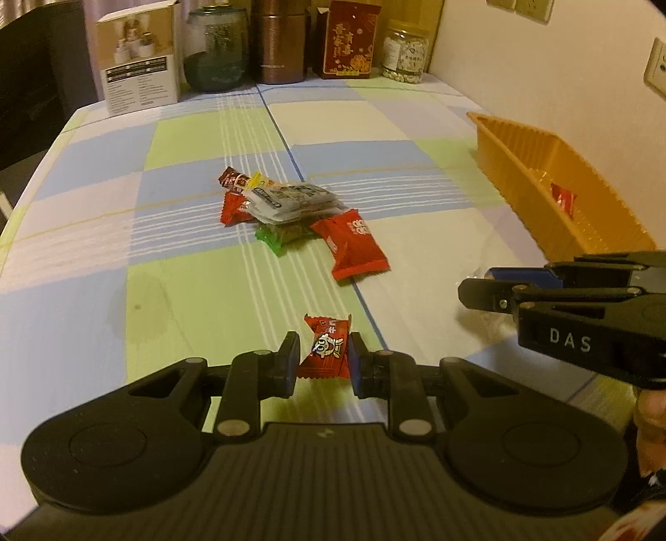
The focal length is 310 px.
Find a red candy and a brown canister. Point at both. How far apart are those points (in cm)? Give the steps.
Red candy: at (357, 254), depth ≈ 24.0 cm
Brown canister: at (281, 23), depth ≈ 42.9 cm
Difference across the image ≈ 43.2 cm
Depth difference = 42.9 - 24.0 = 18.9 cm
Straight-line distance = sqrt(difference across the image^2 + depth difference^2) = sqrt(43.2^2 + 18.9^2) = 47.2 cm
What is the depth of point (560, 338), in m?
0.094
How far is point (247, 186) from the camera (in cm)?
28.1
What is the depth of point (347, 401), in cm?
18.2
